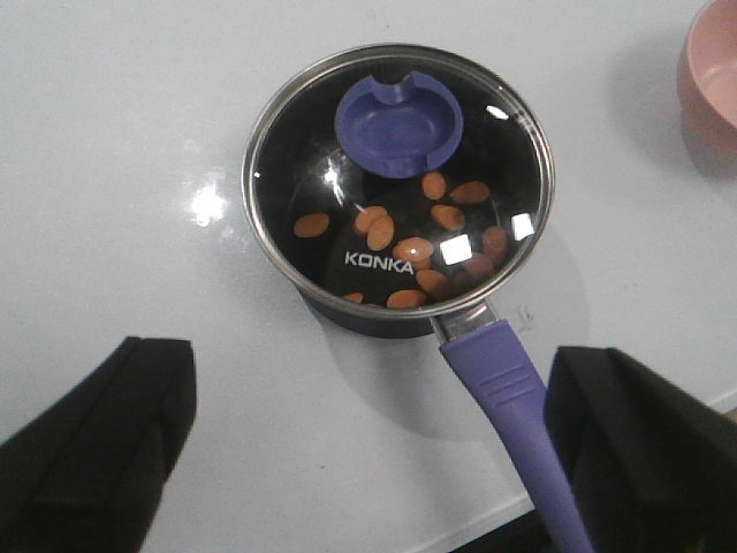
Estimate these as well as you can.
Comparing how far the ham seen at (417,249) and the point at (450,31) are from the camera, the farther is the point at (450,31).
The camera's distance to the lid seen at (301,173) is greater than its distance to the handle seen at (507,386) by 0.121 m.
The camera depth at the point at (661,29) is 0.456 m.
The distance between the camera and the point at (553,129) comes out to 0.425 m.
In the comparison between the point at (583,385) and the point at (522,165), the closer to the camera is the point at (583,385).
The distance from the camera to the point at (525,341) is 0.367 m.
